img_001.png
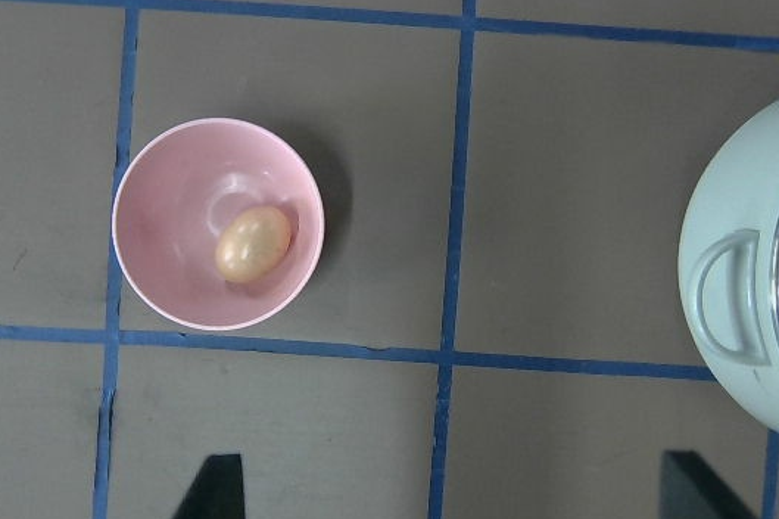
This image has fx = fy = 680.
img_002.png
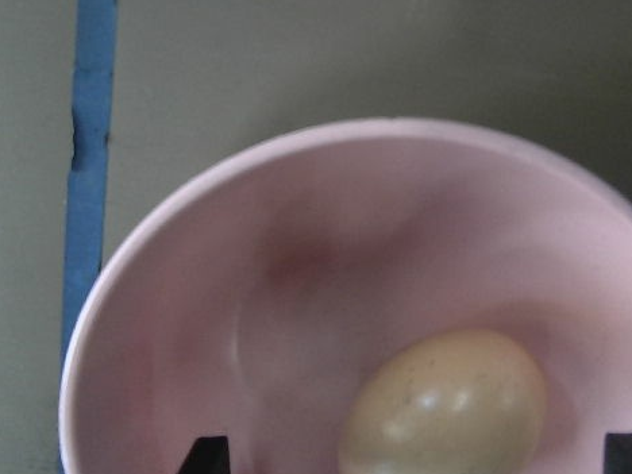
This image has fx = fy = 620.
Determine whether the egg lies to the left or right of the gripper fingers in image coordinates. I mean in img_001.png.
left

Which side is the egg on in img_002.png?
right

